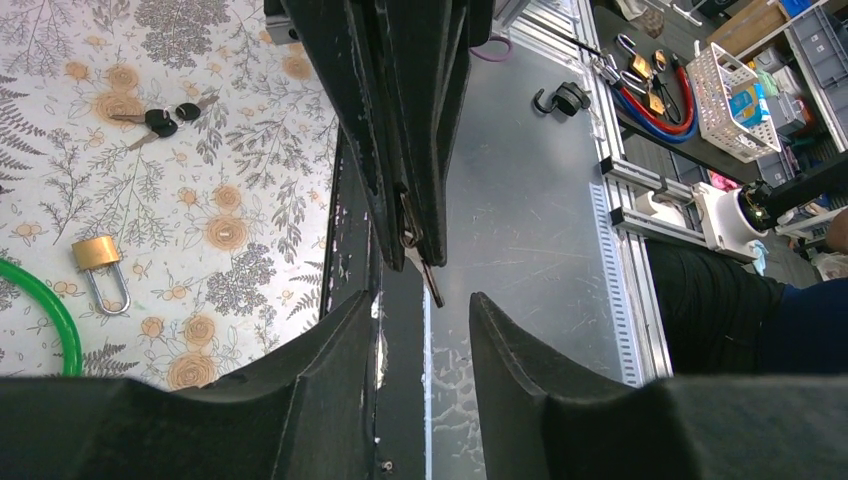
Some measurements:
Prompt: With image rows numbered from the top starting at zero, is the row number of the key located at (160, 132) smaller than that of the brass padlock located at (95, 252)?
Response: yes

Prompt: Imagine wiping the image blank with a sideways stroke beginning at the left border. Does the key located at (160, 132) vanish ahead of the centre point?
Response: yes

